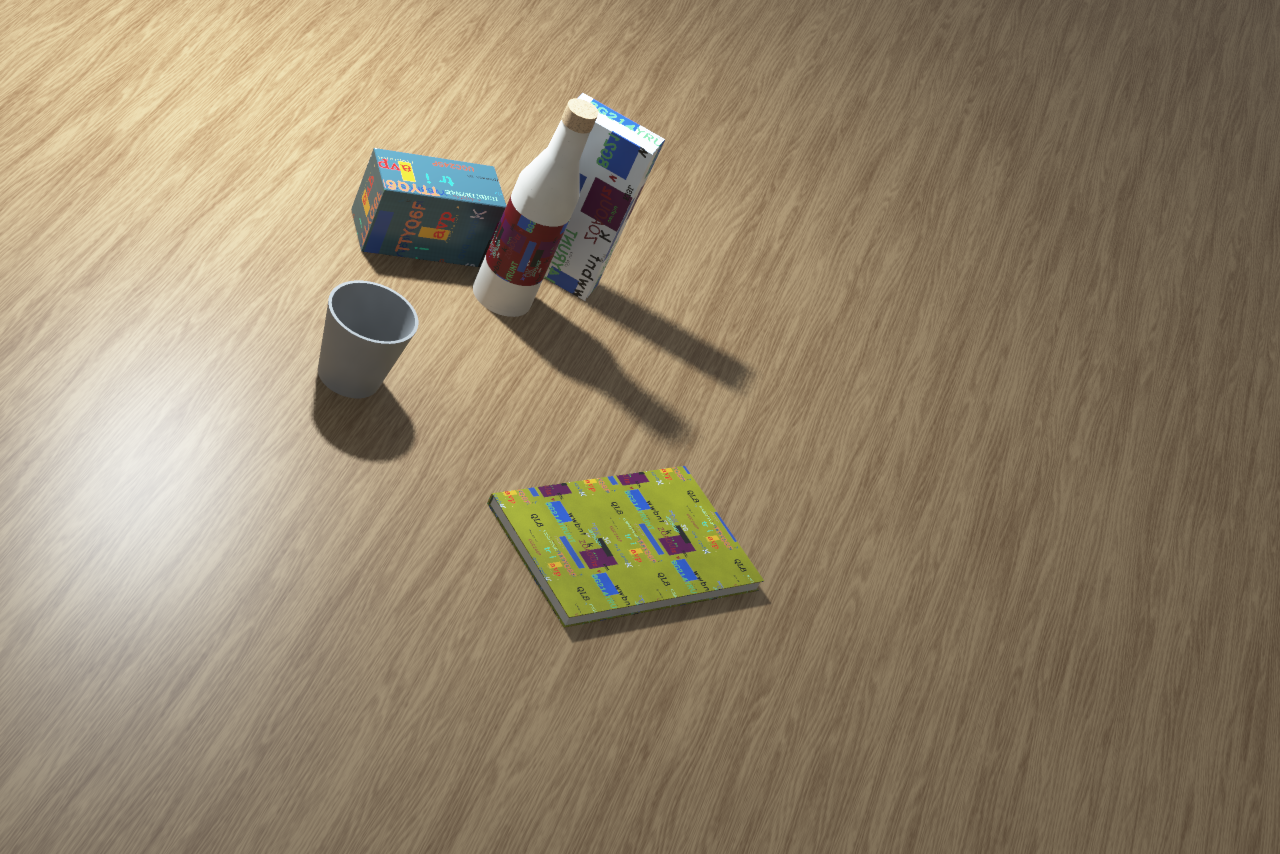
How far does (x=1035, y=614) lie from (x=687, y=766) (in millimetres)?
471

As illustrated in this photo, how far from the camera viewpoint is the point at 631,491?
2.033 metres

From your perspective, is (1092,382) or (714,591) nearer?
(714,591)

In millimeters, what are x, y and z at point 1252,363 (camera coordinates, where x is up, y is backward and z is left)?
(74, -2637, -718)

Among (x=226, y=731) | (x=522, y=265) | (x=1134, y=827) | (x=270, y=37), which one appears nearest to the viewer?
(x=226, y=731)

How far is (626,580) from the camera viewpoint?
194.5 cm

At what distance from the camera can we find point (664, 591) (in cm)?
195.2

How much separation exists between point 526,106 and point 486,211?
0.328 m

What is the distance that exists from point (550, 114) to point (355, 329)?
0.531m

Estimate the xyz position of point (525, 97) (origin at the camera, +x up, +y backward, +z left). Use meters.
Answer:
(0.362, -2.473, 0.126)

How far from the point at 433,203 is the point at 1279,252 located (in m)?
1.243

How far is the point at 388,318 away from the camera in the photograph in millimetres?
2019

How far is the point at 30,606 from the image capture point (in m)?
1.699

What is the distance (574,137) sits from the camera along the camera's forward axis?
2.058 meters

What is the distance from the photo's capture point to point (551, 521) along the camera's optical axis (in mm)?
1964

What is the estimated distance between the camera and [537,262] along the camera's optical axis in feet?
7.008

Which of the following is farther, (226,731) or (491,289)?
(491,289)
